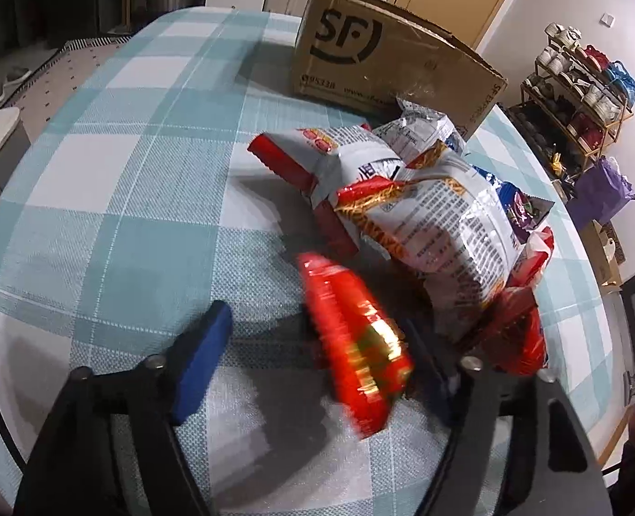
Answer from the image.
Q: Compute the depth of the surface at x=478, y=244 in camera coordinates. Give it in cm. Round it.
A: Roughly 12 cm
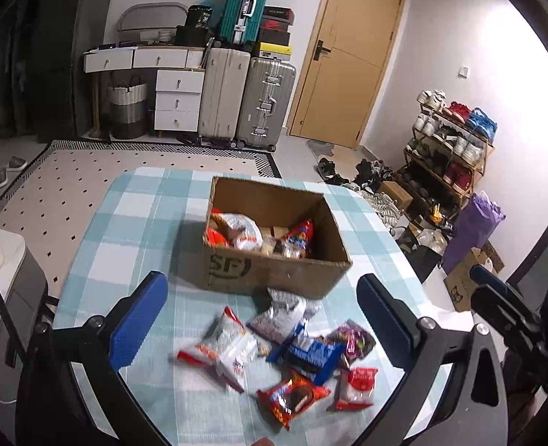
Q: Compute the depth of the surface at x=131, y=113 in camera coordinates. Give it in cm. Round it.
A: Roughly 155 cm
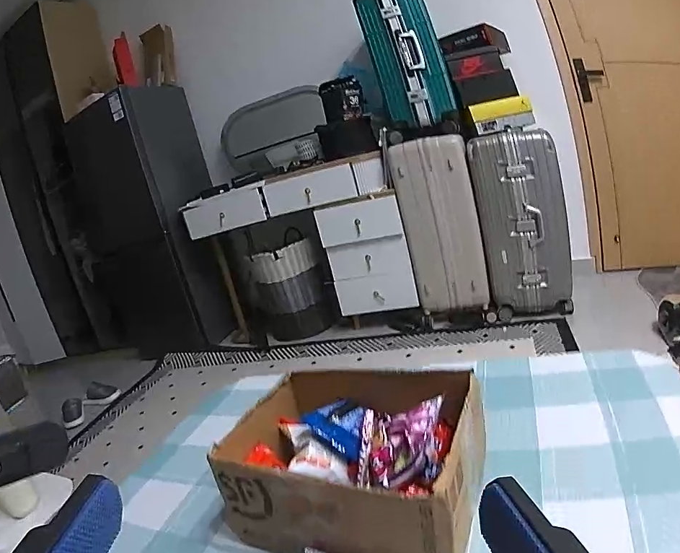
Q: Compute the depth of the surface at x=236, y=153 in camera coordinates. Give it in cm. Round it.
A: Roughly 248 cm
